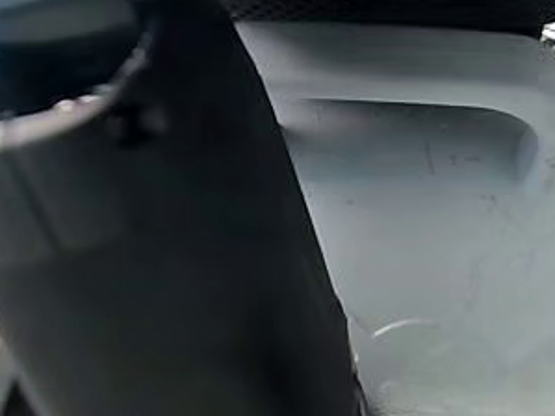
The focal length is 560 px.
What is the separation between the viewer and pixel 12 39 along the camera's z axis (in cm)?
5.3

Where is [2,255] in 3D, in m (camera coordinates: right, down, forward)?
(-0.023, 0.004, 0.051)

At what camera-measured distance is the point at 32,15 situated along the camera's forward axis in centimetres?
5.2

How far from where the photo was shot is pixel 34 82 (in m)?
0.054

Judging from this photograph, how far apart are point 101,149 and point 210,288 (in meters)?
0.016

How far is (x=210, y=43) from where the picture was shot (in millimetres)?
55

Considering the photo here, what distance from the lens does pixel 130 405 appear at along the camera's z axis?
57mm

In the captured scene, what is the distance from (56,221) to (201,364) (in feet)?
0.063

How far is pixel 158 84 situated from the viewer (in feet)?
0.164

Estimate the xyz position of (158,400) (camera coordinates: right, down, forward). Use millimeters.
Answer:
(-11, 19, 57)

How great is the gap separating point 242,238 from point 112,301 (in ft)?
0.041

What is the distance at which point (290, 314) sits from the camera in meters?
0.061

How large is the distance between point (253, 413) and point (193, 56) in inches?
1.44

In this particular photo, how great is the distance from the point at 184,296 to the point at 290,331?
0.013 m

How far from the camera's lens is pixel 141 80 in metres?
0.049

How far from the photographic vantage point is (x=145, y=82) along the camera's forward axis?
4.9 centimetres

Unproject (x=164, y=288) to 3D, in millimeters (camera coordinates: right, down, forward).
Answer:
(-10, 7, 53)

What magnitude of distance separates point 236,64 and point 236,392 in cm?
3.3
